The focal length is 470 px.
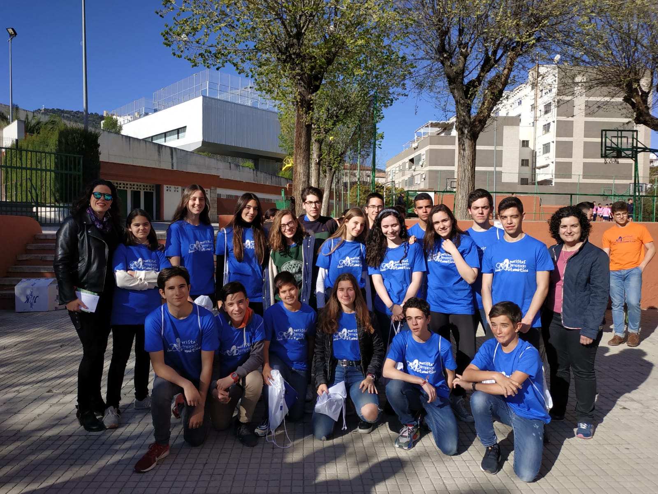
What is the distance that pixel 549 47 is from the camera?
11.5 m

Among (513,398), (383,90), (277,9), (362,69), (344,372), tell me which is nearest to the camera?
(513,398)

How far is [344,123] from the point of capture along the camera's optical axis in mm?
21438

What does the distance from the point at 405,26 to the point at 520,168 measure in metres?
46.6

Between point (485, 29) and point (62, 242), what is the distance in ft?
33.2

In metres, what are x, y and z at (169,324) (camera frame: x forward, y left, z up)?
(3.32, 1.12, -0.55)

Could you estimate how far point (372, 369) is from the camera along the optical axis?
364 centimetres

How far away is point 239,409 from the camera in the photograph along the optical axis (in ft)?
11.5

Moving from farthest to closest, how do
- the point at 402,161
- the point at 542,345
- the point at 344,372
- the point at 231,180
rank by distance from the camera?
the point at 402,161 → the point at 231,180 → the point at 542,345 → the point at 344,372

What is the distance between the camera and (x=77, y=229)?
3514 millimetres

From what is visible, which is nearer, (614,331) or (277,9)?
(614,331)

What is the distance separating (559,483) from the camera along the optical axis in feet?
9.47

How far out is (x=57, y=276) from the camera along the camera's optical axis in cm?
344

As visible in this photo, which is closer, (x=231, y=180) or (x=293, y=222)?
(x=293, y=222)

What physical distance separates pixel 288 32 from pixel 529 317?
8676 millimetres

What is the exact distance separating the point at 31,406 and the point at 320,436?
2518 mm

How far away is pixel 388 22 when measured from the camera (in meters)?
10.7

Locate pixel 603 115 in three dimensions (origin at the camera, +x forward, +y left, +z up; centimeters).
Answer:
(4784, -2785, 1335)

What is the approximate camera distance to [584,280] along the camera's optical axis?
3531 millimetres

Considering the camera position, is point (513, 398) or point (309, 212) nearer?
point (513, 398)

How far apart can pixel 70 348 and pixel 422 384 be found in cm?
454

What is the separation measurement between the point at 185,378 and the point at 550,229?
3083mm

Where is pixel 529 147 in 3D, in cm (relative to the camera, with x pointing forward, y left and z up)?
(5372, -2275, 1125)
